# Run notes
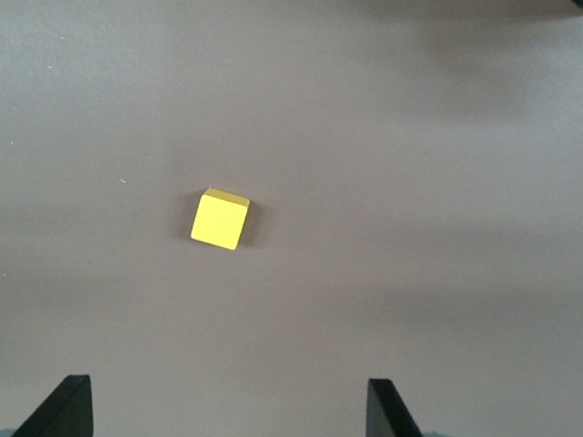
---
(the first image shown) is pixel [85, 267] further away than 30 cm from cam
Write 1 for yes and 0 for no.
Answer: 1
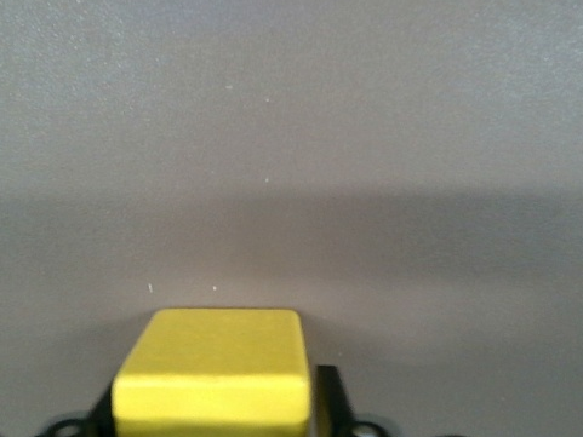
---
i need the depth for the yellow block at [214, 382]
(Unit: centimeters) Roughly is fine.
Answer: 11 cm
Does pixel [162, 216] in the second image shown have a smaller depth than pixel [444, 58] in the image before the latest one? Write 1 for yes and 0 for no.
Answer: 1
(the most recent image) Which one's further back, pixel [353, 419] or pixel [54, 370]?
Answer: Pixel [54, 370]
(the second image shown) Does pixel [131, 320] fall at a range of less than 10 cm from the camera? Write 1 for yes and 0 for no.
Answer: 0
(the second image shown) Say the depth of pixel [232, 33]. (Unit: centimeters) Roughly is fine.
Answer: 15 cm
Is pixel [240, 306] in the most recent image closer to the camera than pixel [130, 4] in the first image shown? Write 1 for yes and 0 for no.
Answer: 1
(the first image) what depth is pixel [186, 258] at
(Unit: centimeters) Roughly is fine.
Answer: 54 cm
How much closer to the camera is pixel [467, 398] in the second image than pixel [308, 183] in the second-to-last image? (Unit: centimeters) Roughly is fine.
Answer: 36 cm
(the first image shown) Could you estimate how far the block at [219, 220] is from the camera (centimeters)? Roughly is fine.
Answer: 49 cm
